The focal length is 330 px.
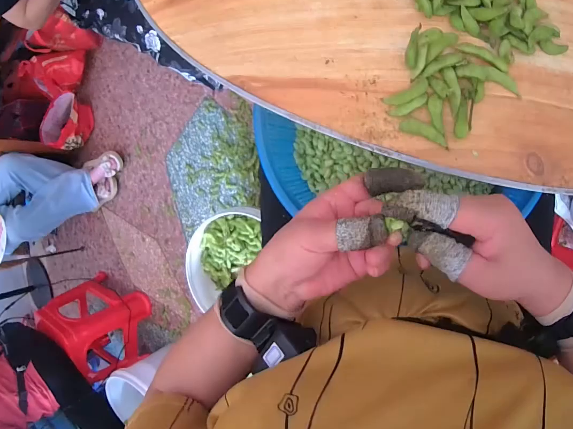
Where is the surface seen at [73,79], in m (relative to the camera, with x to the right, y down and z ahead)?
(-1.125, -0.689, 1.348)

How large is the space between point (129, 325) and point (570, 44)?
1.541 m

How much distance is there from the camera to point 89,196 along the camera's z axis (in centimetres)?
127.2

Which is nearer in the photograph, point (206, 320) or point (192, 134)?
point (206, 320)

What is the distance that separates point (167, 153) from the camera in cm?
128.1

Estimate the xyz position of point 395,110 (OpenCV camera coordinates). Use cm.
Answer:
(9.0, -8.8, 25.5)

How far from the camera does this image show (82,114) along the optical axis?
1.478 m

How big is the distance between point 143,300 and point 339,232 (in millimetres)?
1386

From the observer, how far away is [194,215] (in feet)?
4.095

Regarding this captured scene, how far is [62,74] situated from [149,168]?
2.616 feet

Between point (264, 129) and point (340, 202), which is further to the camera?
point (264, 129)

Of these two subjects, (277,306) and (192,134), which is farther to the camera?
(192,134)

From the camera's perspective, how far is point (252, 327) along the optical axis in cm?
27.5

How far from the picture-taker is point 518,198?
36.1 centimetres

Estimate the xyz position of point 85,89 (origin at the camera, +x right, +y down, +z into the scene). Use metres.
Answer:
(-1.112, -0.669, 1.460)

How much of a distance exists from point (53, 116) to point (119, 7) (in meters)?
1.005

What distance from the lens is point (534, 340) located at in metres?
0.195

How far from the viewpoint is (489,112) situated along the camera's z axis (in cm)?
23.0

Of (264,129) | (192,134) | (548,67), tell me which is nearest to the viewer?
(548,67)

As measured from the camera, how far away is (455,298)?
0.271 m

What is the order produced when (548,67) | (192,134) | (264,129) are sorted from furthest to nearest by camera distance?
(192,134)
(264,129)
(548,67)

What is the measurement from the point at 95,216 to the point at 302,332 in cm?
157.3

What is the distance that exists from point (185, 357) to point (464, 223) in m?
0.270
